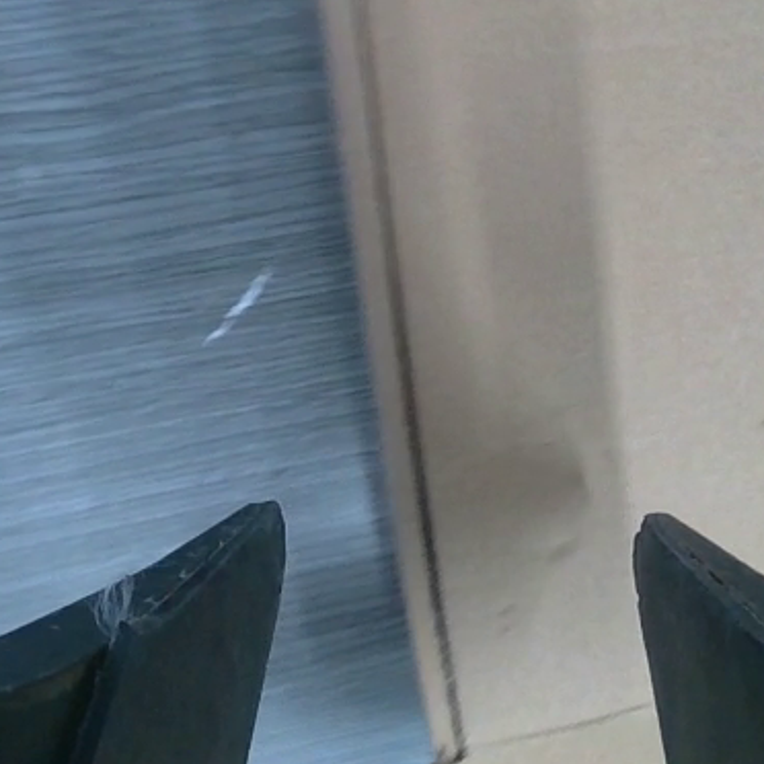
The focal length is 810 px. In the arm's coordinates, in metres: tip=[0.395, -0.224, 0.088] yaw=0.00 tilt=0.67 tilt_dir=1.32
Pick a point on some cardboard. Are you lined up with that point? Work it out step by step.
Cardboard: at (738, 216)
Where the gripper would land, going straight down: (441, 496)
Offset right in the image ≈ 0.057 m
Offset up in the image ≈ 0.055 m
Image right, in the arm's axes = (cos(yaw), sin(yaw)) = (cos(0.00), sin(0.00)) = (1.000, 0.000)
Image up, in the arm's axes = (-sin(yaw), cos(yaw)) = (0.000, 1.000)
Move = offset right * image right + offset up * image up = 0.057 * (1.000, 0.000) + 0.055 * (0.000, 1.000) = (0.057, 0.055) m
Goal = tip + move = (0.395, -0.224) + (0.057, 0.055) = (0.452, -0.169) m
Distance to move = sqrt(0.057^2 + 0.055^2) = 0.079 m
Lined up (within 0.02 m)? 0.079 >= 0.02, so no
